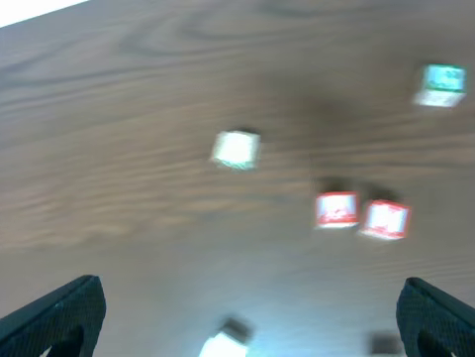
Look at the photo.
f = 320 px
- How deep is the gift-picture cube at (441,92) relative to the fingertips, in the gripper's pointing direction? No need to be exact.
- 25 centimeters
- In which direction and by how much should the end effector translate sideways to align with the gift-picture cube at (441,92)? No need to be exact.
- right by 19 centimeters
